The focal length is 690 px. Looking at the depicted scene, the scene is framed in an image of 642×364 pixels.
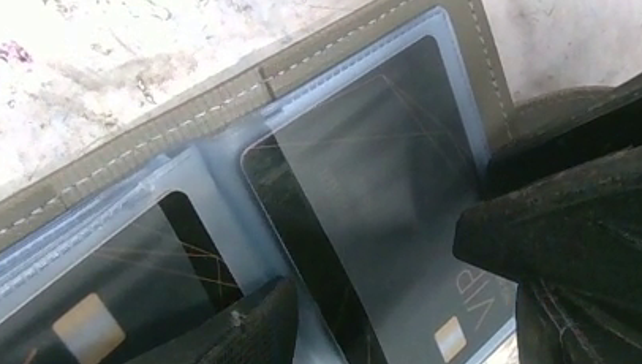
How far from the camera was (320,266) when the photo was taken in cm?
15.1

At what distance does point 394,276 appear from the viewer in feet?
0.537

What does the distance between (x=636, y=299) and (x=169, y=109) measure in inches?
3.99

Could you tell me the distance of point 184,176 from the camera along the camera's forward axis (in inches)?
5.27

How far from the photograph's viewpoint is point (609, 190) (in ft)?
0.403

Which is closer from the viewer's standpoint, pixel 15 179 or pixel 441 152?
pixel 15 179

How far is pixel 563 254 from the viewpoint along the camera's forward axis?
0.138m

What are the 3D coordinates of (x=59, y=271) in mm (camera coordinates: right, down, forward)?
(-43, 15, 122)

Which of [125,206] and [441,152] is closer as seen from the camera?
[125,206]

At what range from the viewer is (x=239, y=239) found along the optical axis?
0.459ft

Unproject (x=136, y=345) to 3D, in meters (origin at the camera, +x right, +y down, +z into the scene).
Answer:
(-0.032, 0.029, 0.129)

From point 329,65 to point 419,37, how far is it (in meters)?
0.025

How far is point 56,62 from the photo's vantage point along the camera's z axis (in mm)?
128

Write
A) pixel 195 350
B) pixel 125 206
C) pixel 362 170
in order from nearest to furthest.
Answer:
pixel 195 350 → pixel 125 206 → pixel 362 170

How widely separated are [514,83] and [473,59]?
0.067 feet

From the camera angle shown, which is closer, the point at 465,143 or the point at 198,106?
the point at 198,106

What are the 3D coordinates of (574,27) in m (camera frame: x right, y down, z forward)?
(0.071, -0.043, 0.184)

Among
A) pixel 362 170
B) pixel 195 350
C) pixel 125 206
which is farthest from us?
pixel 362 170

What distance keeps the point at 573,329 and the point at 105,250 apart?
80 millimetres

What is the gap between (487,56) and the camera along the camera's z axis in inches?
6.63

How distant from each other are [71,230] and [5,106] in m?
0.023

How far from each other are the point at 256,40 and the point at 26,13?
41 millimetres

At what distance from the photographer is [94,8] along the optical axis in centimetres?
12.9
